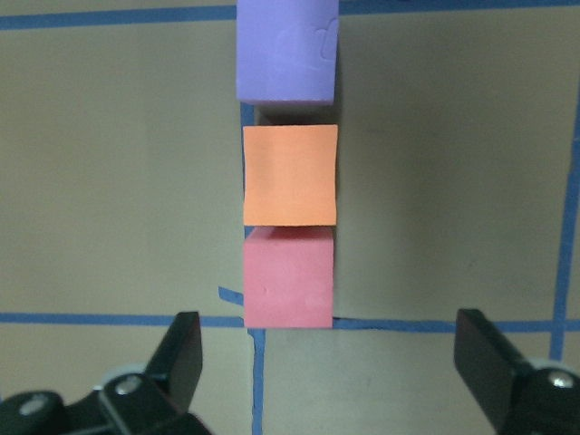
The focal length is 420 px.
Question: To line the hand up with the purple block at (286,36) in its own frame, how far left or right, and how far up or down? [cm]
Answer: left by 2.0, up by 12.1

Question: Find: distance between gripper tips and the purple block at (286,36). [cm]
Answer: 16.5

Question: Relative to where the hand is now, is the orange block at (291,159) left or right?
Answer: left

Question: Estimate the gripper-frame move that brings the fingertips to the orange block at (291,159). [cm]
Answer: left by 1.8, up by 5.1, forward by 11.4

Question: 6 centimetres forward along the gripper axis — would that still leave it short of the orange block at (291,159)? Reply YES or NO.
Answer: YES.

